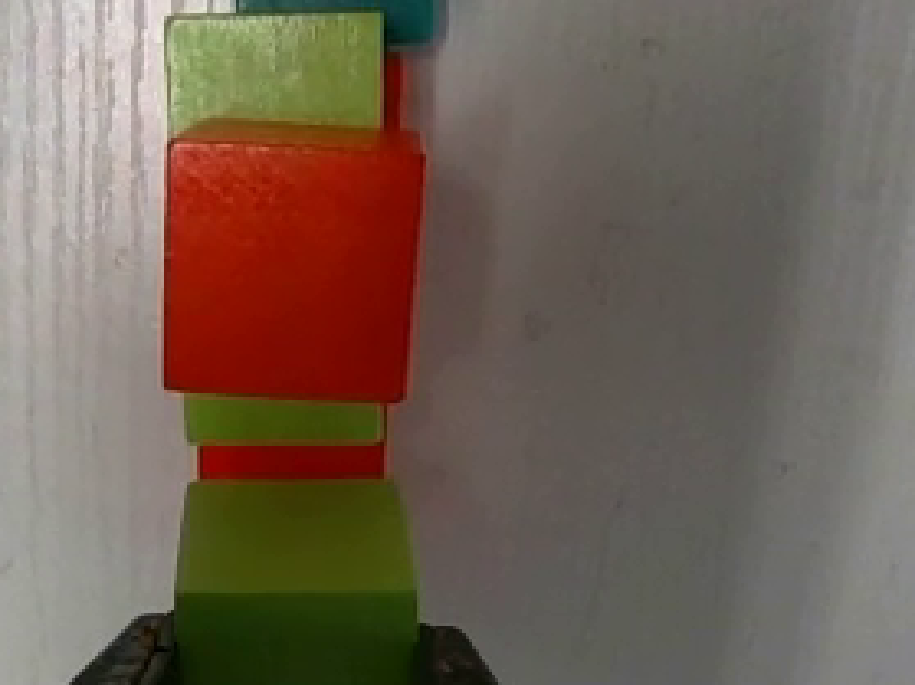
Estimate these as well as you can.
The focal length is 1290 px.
Which way sideways should the green cube near [296, 581] move so that it sits halfway across the photo horizontally? right
Which way in the image, up or down, should the robot move the green cube near [296, 581] to put it at the red wooden cube near [290, 244]? up
Is the red wooden cube near [290, 244] too wide for gripper fingers that max out at 2 inches? no
